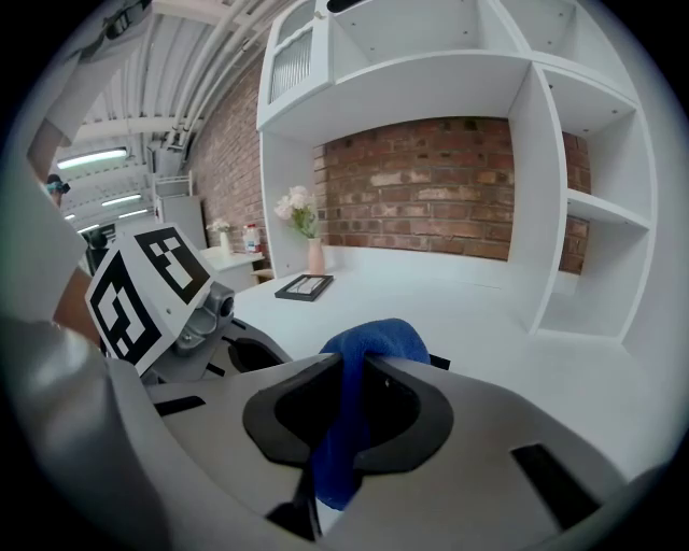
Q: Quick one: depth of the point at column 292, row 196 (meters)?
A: ~0.412 meters.
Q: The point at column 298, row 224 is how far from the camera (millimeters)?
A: ~480 millimeters.
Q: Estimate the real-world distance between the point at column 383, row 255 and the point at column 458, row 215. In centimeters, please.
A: ~28.3 centimeters.
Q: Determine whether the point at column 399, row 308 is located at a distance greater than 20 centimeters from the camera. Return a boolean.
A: True
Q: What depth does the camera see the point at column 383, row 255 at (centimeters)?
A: ~55.5 centimeters.
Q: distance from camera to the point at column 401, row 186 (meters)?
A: ~0.520 meters.
